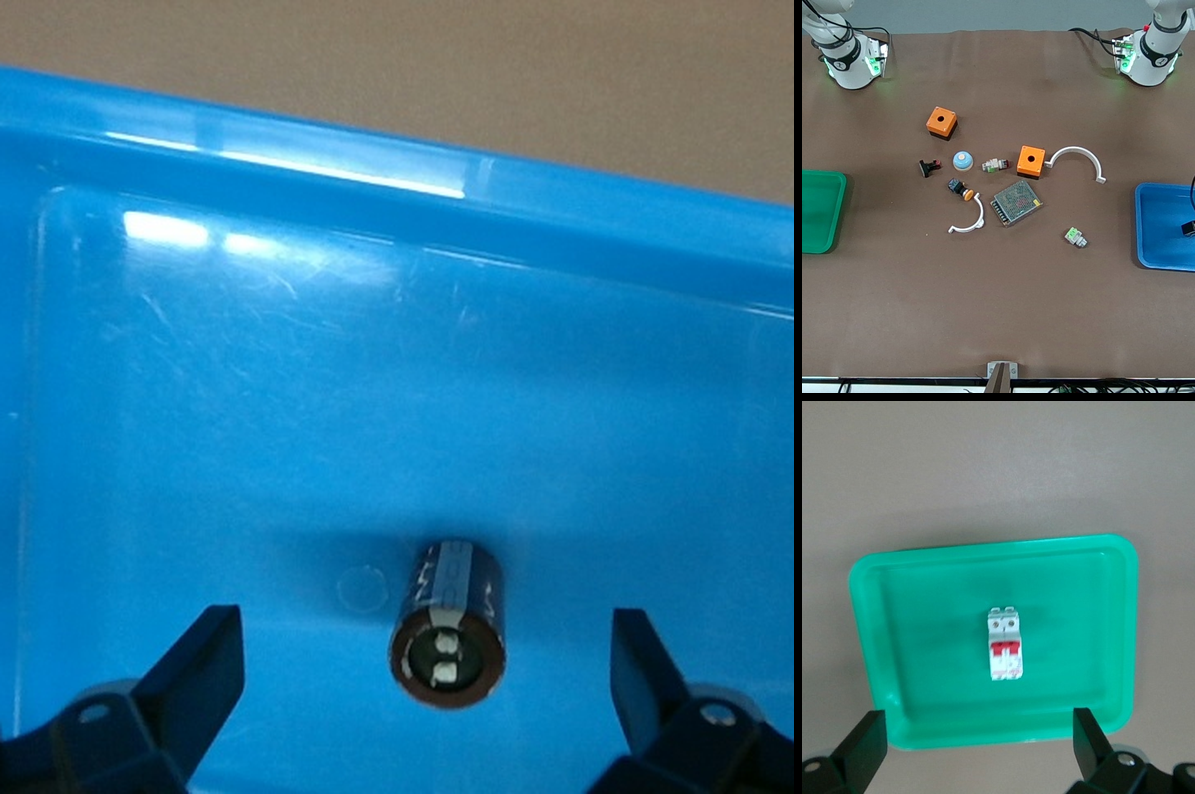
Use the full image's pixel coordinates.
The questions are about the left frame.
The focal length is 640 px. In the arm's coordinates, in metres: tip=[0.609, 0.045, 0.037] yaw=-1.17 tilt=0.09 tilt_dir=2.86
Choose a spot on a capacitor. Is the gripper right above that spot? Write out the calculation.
Capacitor: pixel (447, 626)
Where the gripper would land: (426, 646)
Gap right in the picture: about 0.006 m
Gap up in the picture: about 0.007 m
Picture right, in the arm's axes = (cos(yaw), sin(yaw)) = (cos(-1.17), sin(-1.17)) = (0.390, -0.921)
Picture up, in the arm's axes = (-sin(yaw), cos(yaw)) = (0.921, 0.390)
Move = gap right * picture right + gap up * picture up = 0.006 * (0.390, -0.921) + 0.007 * (0.921, 0.390) = (0.009, -0.003) m
Target = tip + move = (0.609, 0.045) + (0.009, -0.003) = (0.618, 0.042) m
Distance to move = sqrt(0.009^2 + (-0.003)^2) = 0.009 m
Lined up (within 0.02 m)? 0.009 < 0.02, so yes
